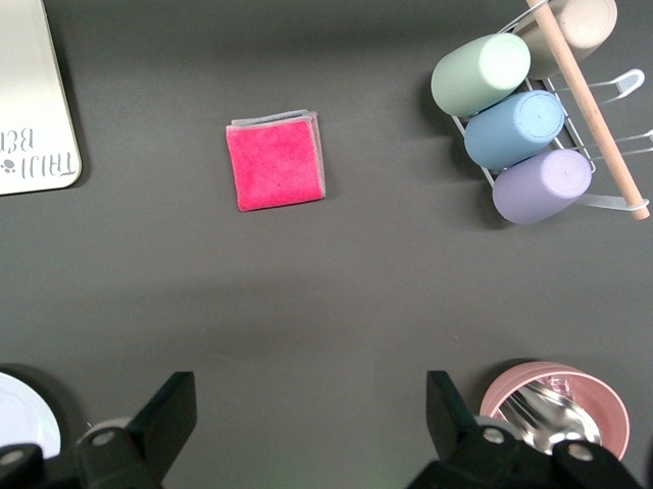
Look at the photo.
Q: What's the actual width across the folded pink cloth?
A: 124 millimeters
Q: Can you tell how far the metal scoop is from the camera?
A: Roughly 555 millimeters.
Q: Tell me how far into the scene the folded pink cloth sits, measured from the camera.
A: The folded pink cloth sits about 537 millimeters away.
